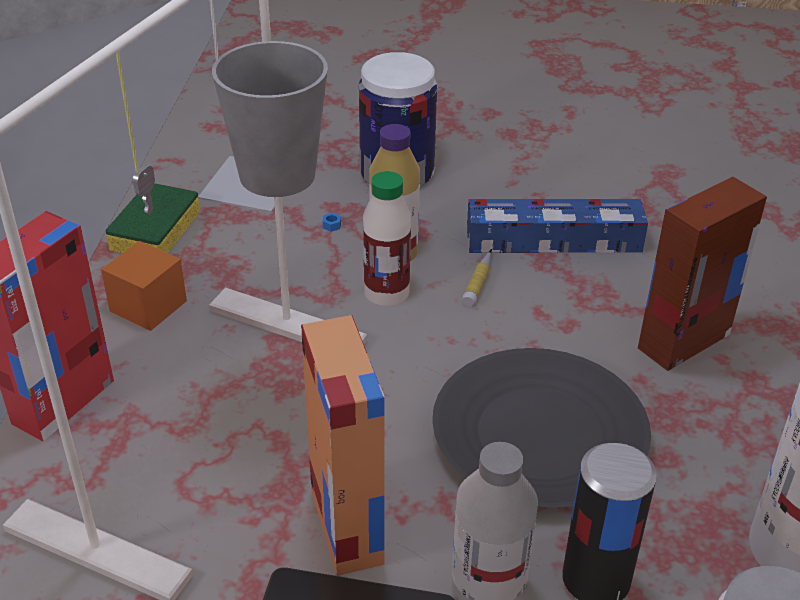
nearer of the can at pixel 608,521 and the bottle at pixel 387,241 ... can
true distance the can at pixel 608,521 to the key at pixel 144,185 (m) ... 0.40
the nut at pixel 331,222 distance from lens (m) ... 1.21
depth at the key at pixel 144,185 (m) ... 0.79
